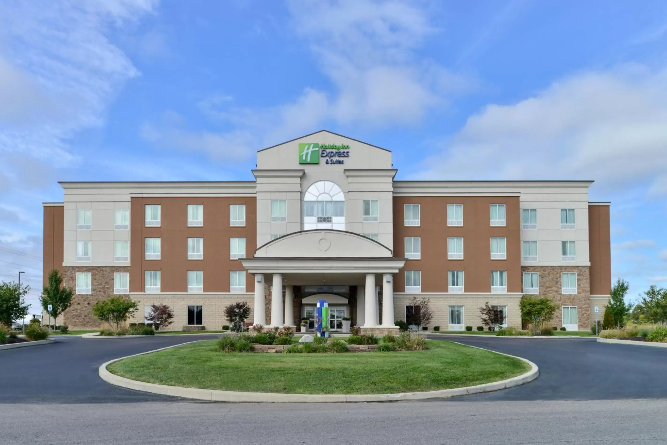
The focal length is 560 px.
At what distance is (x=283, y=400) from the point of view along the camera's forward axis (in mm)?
12435

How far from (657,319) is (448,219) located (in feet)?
57.6

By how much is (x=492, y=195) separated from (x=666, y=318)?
1609cm

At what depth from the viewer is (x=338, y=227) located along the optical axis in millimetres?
47277

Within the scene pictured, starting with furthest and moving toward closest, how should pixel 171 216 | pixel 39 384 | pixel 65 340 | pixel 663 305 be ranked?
1. pixel 171 216
2. pixel 663 305
3. pixel 65 340
4. pixel 39 384

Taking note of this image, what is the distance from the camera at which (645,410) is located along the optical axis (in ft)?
36.2

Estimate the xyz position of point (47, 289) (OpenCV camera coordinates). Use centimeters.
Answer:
(-2418, 566, 4778)

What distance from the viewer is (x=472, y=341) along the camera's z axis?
1261 inches

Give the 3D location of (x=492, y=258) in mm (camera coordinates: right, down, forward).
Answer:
(13727, 3078, 48346)

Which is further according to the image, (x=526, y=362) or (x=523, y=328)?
(x=523, y=328)

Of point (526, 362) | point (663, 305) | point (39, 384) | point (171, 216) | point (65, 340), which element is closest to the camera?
point (39, 384)

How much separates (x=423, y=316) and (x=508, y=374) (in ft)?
102

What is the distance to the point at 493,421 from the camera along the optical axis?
32.6 feet

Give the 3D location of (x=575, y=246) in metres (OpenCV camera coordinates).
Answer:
(21.61, 2.14, 50.05)

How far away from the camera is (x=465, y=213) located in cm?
4877

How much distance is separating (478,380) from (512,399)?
76.2 inches

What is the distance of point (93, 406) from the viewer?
11.8m

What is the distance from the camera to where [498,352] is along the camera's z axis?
22.2 m

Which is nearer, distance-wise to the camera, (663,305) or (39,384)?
(39,384)

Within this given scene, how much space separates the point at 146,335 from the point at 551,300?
33182mm

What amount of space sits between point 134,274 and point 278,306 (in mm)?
20230

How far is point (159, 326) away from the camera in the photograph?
47343mm

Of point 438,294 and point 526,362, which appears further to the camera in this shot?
point 438,294
